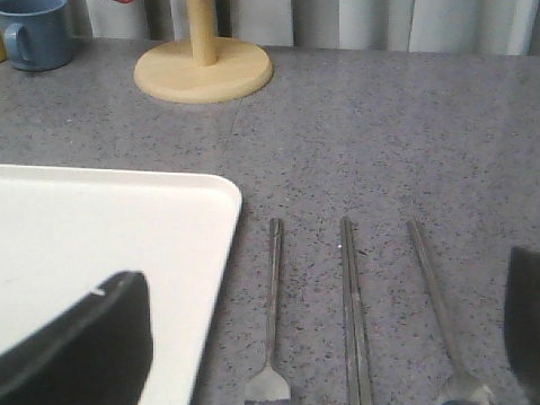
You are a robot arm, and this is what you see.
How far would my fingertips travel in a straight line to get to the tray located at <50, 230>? 34.2 centimetres
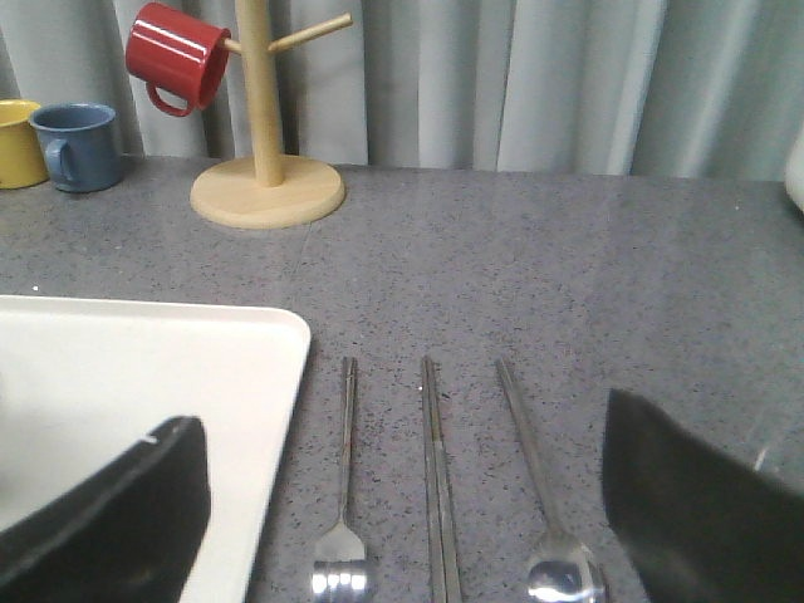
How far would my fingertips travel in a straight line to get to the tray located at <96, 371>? 34.1 centimetres
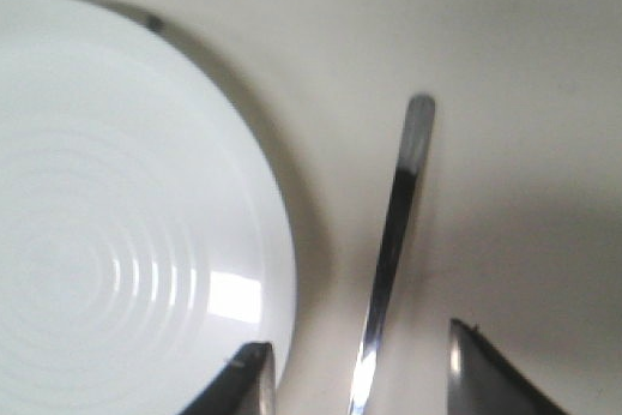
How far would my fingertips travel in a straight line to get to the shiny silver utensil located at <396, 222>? 8.8 centimetres
